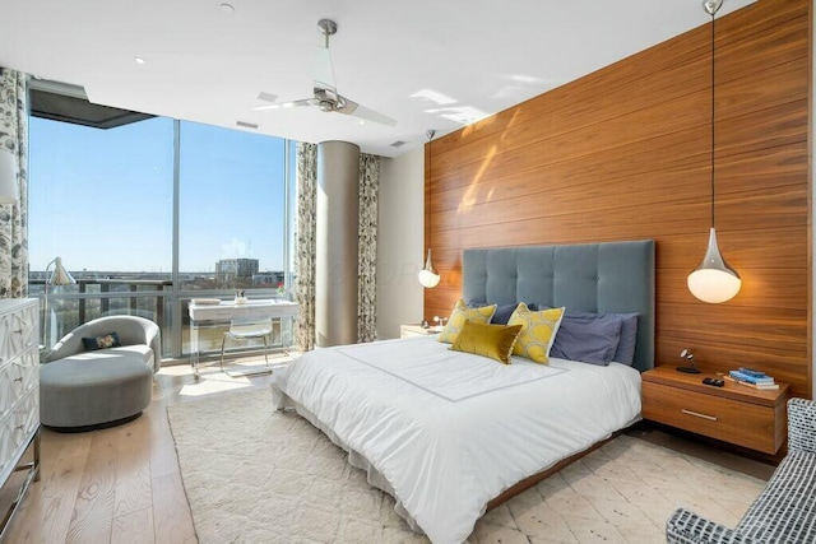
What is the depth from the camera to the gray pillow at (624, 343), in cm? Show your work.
Edge pixels: (625, 313), (626, 365)
Physical size across the view ≈ 38.8 cm
Size in pixels = sqrt((626 - 625)^2 + (365 - 313)^2) = 52 px
Focal length ≈ 380 px
Depth = focal length * physical size / size in pixels = 380 * 38.8 / 52 = 283.5 cm
